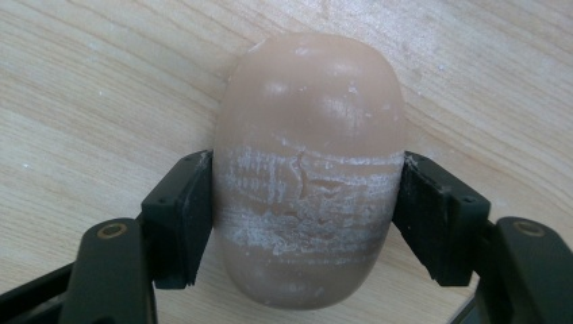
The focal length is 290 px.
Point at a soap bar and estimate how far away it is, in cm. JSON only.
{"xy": [308, 147], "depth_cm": 7.0}
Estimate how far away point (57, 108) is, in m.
0.101
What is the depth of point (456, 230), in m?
0.068
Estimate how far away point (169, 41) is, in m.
0.094
